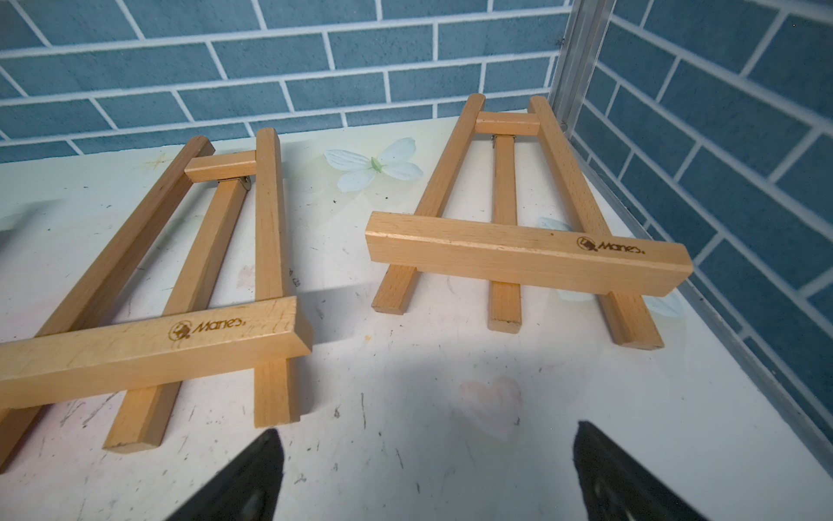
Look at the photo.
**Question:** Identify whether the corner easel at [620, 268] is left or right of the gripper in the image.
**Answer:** That's right.

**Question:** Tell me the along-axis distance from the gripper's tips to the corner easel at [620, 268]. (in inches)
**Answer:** 3.6 inches forward.

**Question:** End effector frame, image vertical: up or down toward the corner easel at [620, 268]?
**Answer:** Up, in its own frame.

